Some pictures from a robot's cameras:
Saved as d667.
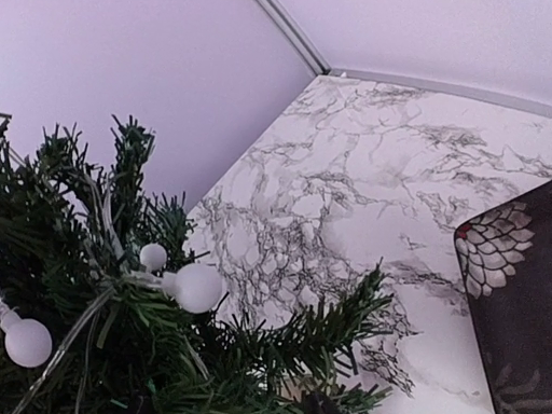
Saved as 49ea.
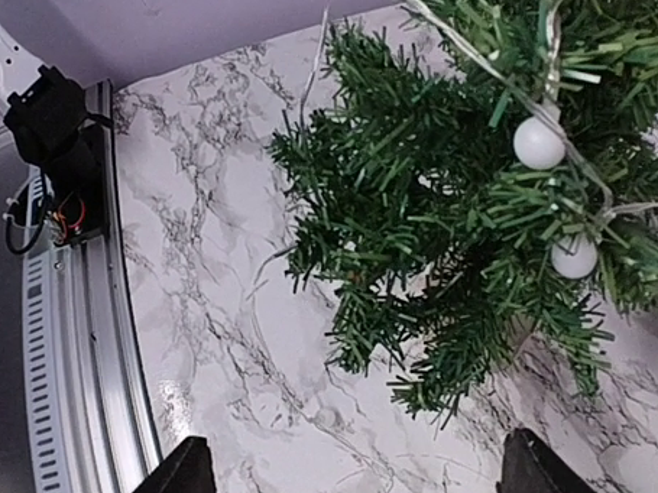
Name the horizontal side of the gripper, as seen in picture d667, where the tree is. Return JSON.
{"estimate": "left"}
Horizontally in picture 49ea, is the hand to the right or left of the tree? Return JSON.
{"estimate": "left"}
